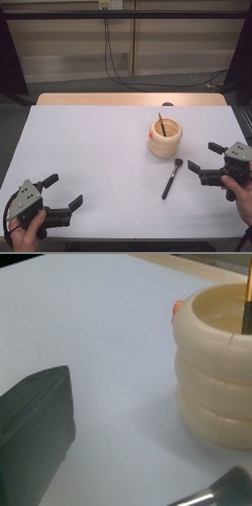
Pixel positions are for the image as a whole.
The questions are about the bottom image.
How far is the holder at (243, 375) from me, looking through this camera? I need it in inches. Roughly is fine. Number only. 8
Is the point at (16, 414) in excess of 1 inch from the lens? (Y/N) Y
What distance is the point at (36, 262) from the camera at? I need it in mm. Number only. 608
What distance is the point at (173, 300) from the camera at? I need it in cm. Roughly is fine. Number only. 45
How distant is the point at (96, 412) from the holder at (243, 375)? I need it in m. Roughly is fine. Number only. 0.14
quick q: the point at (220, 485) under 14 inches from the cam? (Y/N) Y
